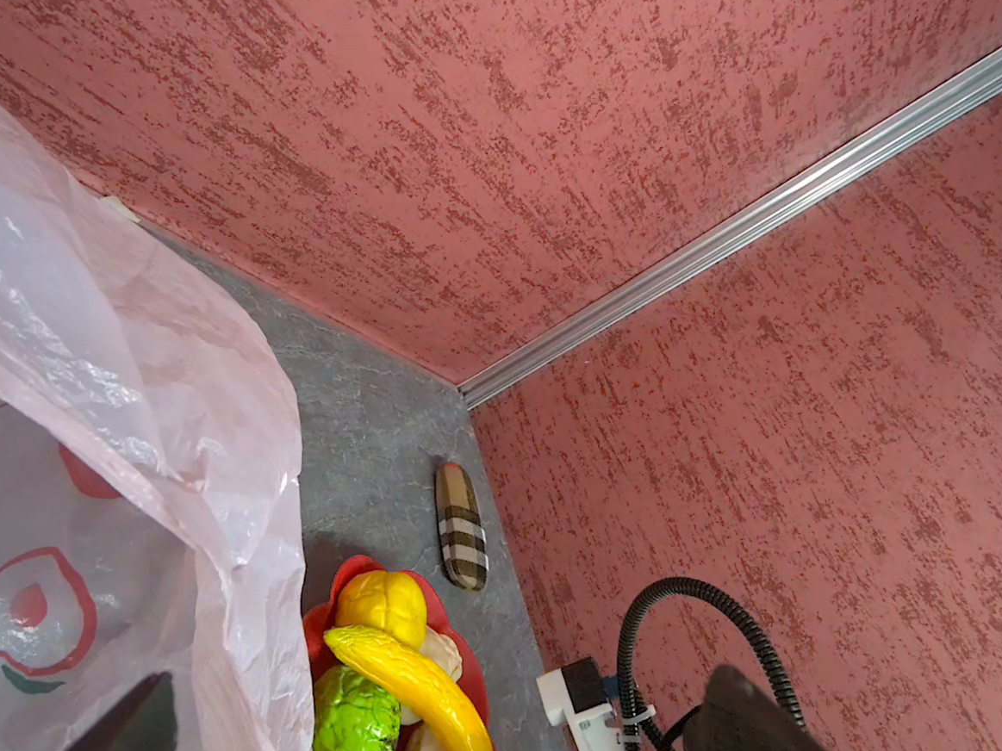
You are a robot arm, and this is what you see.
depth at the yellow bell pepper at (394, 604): 46.2 centimetres
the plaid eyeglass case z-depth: 69.9 centimetres
